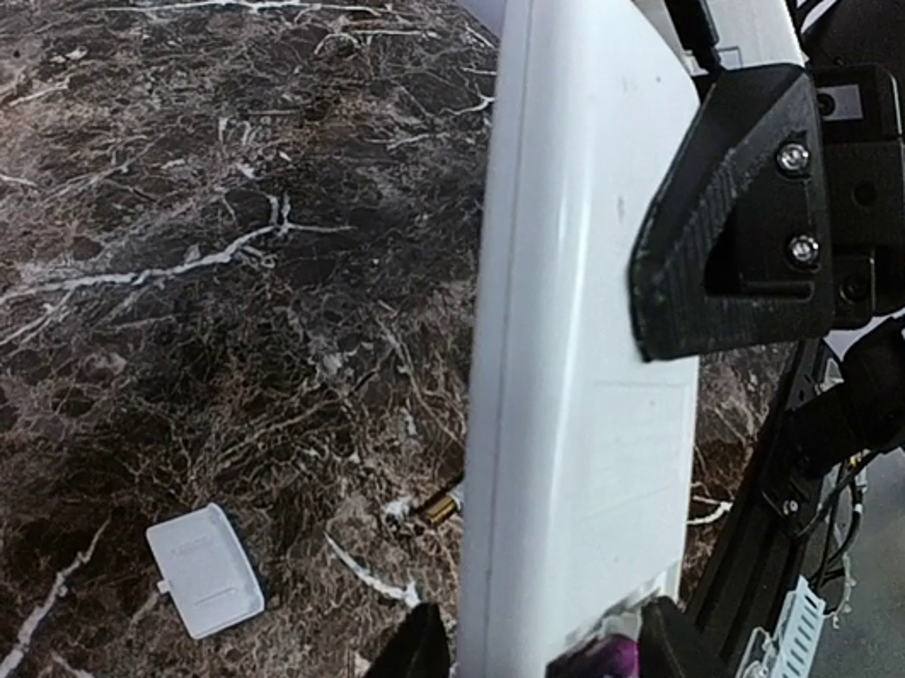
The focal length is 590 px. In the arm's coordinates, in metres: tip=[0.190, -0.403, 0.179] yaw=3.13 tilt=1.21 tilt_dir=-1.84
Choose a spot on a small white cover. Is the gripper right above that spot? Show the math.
Small white cover: pixel (210, 581)
Where the gripper would land: (545, 625)
Error right in the image: about -0.051 m
Error up in the image: about 0.028 m
Image right, in the arm's axes = (cos(yaw), sin(yaw)) = (cos(3.13), sin(3.13)) = (-1.000, 0.012)
Image up, in the arm's axes = (-sin(yaw), cos(yaw)) = (-0.012, -1.000)
Move = error right * image right + error up * image up = -0.051 * (-1.000, 0.012) + 0.028 * (-0.012, -1.000) = (0.051, -0.029) m
New position = tip + move = (0.190, -0.403) + (0.051, -0.029) = (0.241, -0.432) m
Length of the move = sqrt(0.051^2 + (-0.029)^2) = 0.059 m
Lined up (within 0.02 m)? 0.059 >= 0.02, so no
